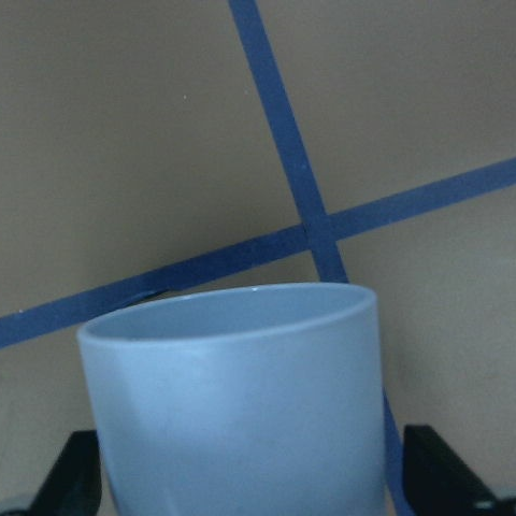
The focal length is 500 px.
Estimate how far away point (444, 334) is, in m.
0.184
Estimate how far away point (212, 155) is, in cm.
17.8
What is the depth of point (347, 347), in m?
0.115
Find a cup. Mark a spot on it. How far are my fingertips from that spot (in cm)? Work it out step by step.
Where the fingertips would meet: pixel (248, 441), depth: about 16.0 cm
Cup: pixel (235, 399), depth: about 9.9 cm
Ahead = object depth - fingertip depth = 9.9 - 16.0 = -6.1 cm
Right of the fingertips: about -0.7 cm
Down from the fingertips: about -3.1 cm
Total distance = sqrt(ahead^2 + right^2 + down^2) = sqrt((-6.1)^2 + (-0.7)^2 + (-3.1)^2) = 6.9 cm
